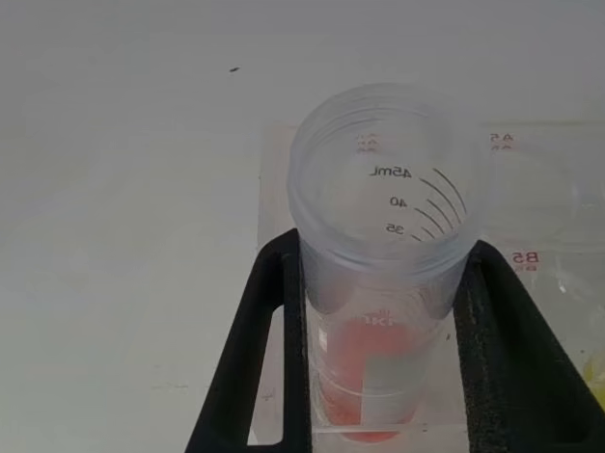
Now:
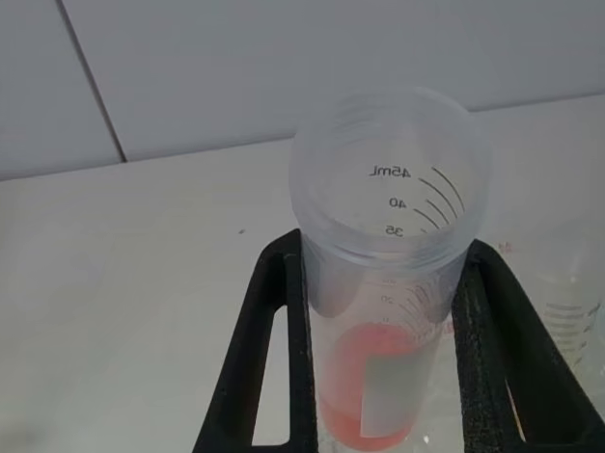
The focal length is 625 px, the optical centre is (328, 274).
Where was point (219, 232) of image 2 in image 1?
[199, 66]
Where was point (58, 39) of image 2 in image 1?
out of view
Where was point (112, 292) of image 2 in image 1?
[39, 127]
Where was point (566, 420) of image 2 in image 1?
on the gripper
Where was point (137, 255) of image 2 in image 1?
[82, 83]
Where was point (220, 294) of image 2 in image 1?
[185, 148]
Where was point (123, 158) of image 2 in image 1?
out of view
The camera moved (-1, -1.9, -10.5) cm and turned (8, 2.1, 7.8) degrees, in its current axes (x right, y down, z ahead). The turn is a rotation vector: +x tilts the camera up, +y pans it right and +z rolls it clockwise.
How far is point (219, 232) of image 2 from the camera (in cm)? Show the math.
In image 1: (199, 66)
Lens distortion: small
Without the rotation = (199, 66) rotated by (-8, -2.1, -7.8) degrees = (159, 178)
Parallax in x = 159 − 219 = -60 px
Pixels from centre = 159 − 328 = -169 px
Depth = (focal length × move right − pixels from centre × move ahead) / parallax = (625 × (-1) − (-169) × (-10.5)) / (-60) = (-625 − 1774.5) / (-60) = -2399.5 / (-60) = 40.0 cm
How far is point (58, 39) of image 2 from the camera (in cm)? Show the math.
In image 1: out of view, so can't triangulate
Estimated depth ≈ 35.8 cm
